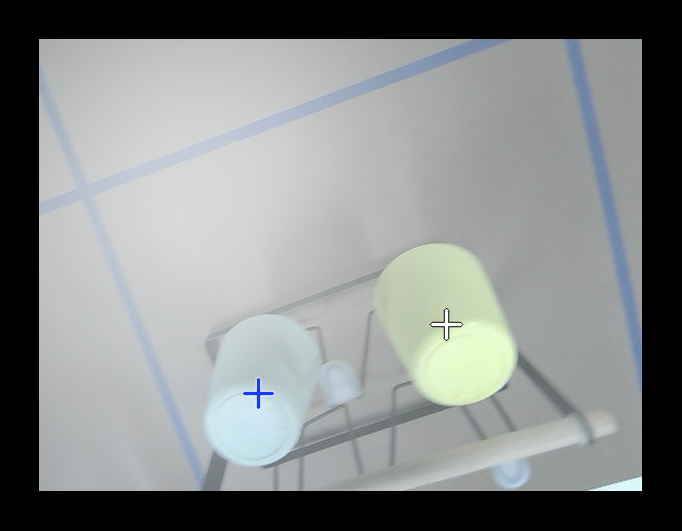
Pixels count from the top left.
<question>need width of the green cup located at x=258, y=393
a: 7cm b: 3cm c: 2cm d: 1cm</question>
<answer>a: 7cm</answer>
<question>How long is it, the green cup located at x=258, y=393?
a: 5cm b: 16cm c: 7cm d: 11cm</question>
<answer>d: 11cm</answer>
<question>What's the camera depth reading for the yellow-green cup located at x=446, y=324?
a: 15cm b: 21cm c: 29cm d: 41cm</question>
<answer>c: 29cm</answer>
